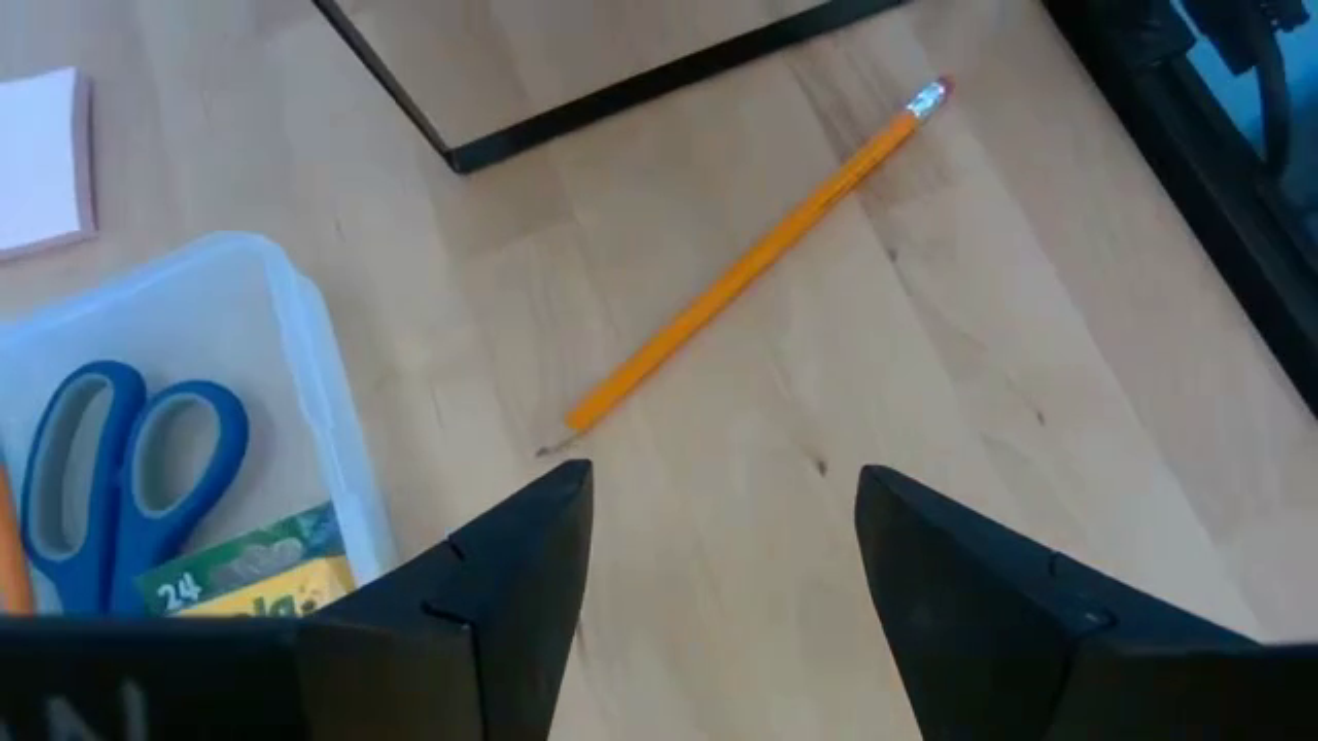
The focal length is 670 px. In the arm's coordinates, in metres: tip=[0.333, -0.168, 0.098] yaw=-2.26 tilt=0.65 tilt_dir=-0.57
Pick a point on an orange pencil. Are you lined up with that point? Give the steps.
Orange pencil: at (610, 392)
Where the gripper would land if lowered straight down: (729, 535)
Gap right in the picture ~ -0.038 m
Gap up in the picture ~ 0.046 m
Picture right, in the arm's axes = (cos(yaw), sin(yaw)) = (cos(-2.26), sin(-2.26)) = (-0.636, -0.772)
Picture up, in the arm's axes = (-sin(yaw), cos(yaw)) = (0.772, -0.636)
Move = gap right * picture right + gap up * picture up = -0.038 * (-0.636, -0.772) + 0.046 * (0.772, -0.636) = (0.060, 0.000) m
Target = tip + move = (0.333, -0.168) + (0.060, 0.000) = (0.393, -0.168) m
Distance to move = sqrt(0.060**2 + 0.000**2) = 0.060 m
Lined up (within 0.02 m)? 0.060 >= 0.02, so no
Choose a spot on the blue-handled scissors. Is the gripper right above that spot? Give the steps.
Blue-handled scissors: at (108, 521)
Where the gripper would land if lowered straight down: (729, 535)
Gap right in the picture ~ -0.202 m
Gap up in the picture ~ 0.005 m
Picture right, in the arm's axes = (cos(yaw), sin(yaw)) = (cos(-2.26), sin(-2.26)) = (-0.636, -0.772)
Picture up, in the arm's axes = (-sin(yaw), cos(yaw)) = (0.772, -0.636)
Move = gap right * picture right + gap up * picture up = -0.202 * (-0.636, -0.772) + 0.005 * (0.772, -0.636) = (0.132, 0.153) m
Target = tip + move = (0.333, -0.168) + (0.132, 0.153) = (0.465, -0.015) m
Distance to move = sqrt(0.132**2 + 0.153**2) = 0.202 m
Lined up (within 0.02 m)? 0.202 >= 0.02, so no
